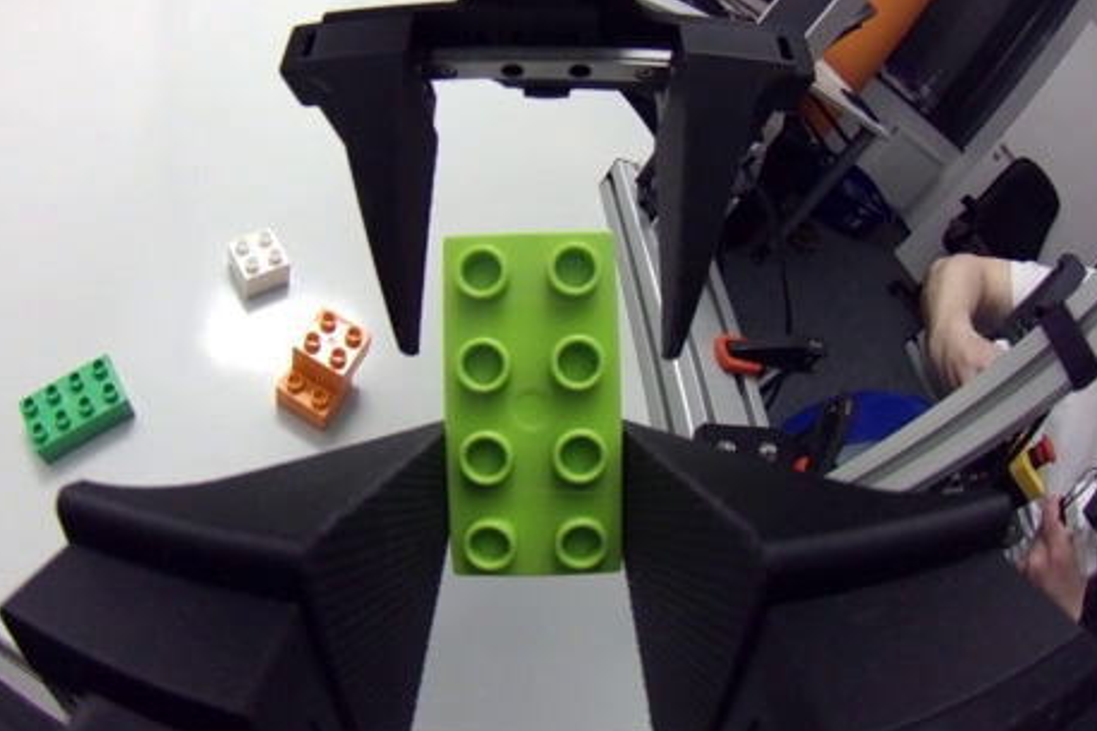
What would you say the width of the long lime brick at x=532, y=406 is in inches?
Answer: 1.2 inches wide.
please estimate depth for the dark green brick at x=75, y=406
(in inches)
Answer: It's roughly 7.8 inches from the lens.
